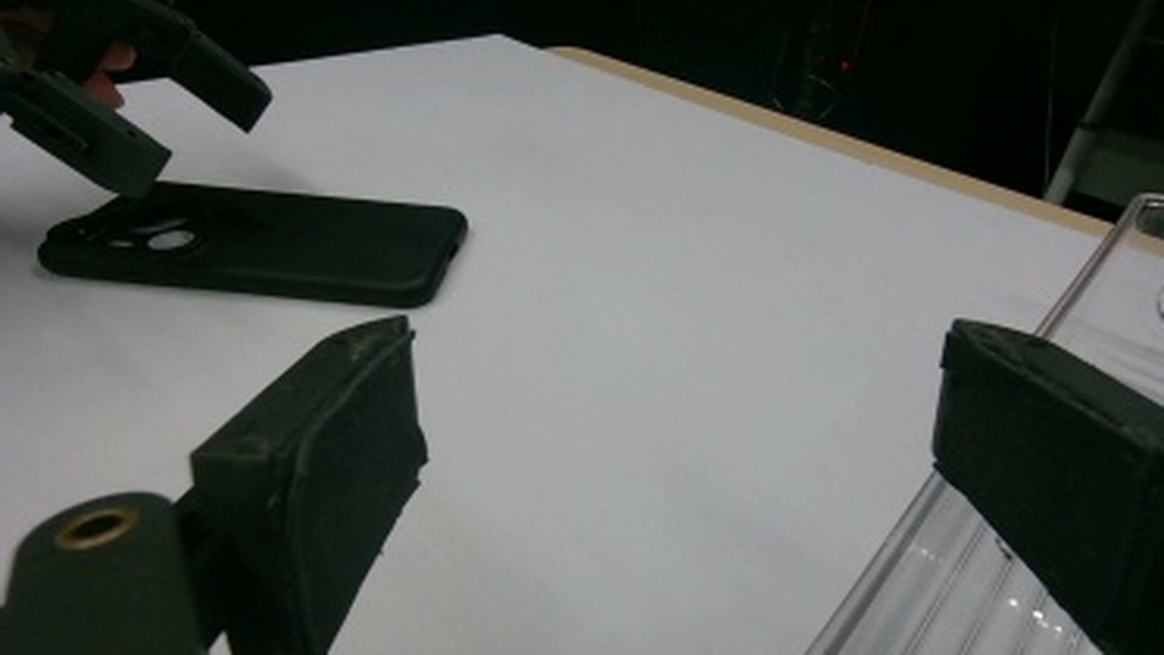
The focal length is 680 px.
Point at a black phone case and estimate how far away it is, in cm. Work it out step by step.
Pixel: (319, 247)
Endpoints: (60, 224), (451, 260)
Apparent span = √((451 - 60)² + (260 - 224)²) = 393 px
Actual span ≈ 16.9 cm
Distance = focal length × actual span / apparent span = 680 × 16.9 / 393 = 29.2 cm
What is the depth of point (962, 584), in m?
0.188
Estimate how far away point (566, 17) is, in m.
1.433
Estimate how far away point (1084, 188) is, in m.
1.500
